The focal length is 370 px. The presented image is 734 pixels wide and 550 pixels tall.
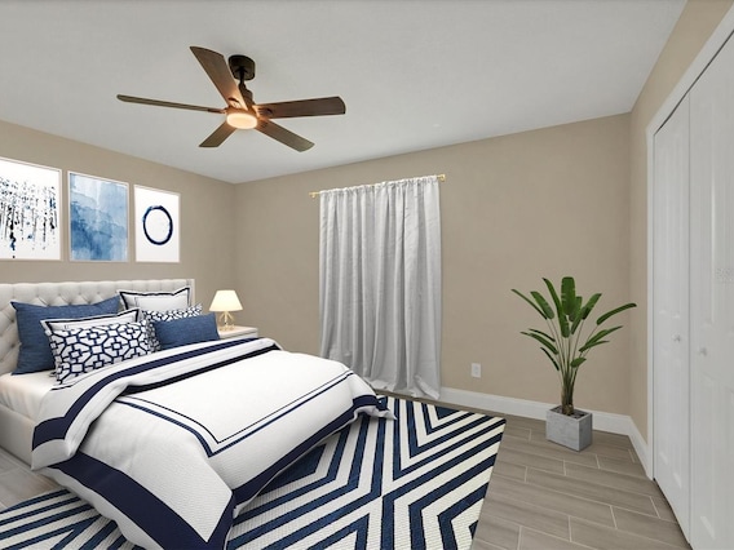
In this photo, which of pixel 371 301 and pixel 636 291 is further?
pixel 371 301

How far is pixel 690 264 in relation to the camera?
5.97 feet

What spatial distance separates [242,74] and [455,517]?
9.05 feet

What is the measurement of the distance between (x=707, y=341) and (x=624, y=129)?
208 cm

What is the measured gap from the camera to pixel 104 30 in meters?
1.85

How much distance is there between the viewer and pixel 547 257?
131 inches

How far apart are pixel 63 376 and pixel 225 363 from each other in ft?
3.61

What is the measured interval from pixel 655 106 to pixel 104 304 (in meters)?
4.43

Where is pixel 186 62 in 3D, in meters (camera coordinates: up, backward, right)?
(1.28, -2.17, -1.09)

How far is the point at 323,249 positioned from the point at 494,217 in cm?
191

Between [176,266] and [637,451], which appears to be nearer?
[637,451]

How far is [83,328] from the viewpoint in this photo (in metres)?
2.73

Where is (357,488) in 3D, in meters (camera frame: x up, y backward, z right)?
(-1.25, -2.15, -0.06)

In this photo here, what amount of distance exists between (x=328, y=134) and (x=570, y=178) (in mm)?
2127

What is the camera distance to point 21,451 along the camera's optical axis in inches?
94.8

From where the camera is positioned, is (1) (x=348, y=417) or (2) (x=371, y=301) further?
(2) (x=371, y=301)

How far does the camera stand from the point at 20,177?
298cm

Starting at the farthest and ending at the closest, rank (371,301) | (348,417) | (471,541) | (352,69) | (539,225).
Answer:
(371,301) > (539,225) > (348,417) > (352,69) > (471,541)

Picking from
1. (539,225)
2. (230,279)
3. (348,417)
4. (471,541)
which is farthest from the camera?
(230,279)

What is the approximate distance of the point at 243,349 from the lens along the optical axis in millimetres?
2883

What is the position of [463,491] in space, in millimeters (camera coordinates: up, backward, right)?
(-1262, -2182, 556)

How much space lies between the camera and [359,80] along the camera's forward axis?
8.00ft

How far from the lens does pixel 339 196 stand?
4.28 metres
